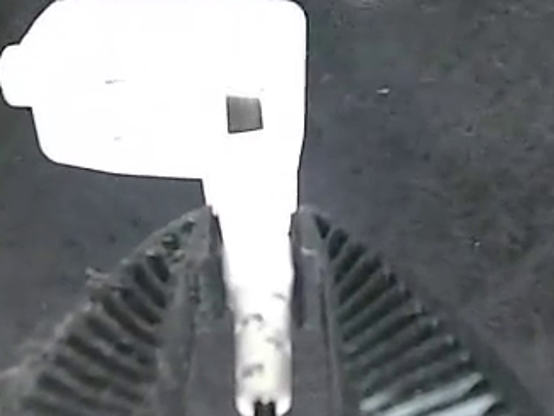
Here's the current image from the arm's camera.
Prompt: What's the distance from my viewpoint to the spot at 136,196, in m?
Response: 0.169

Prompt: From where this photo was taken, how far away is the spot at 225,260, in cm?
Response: 12.6

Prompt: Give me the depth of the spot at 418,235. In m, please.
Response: 0.165

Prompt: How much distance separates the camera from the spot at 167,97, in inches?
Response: 4.9

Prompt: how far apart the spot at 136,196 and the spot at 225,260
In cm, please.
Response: 5.0

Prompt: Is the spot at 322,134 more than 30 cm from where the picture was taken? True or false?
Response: false

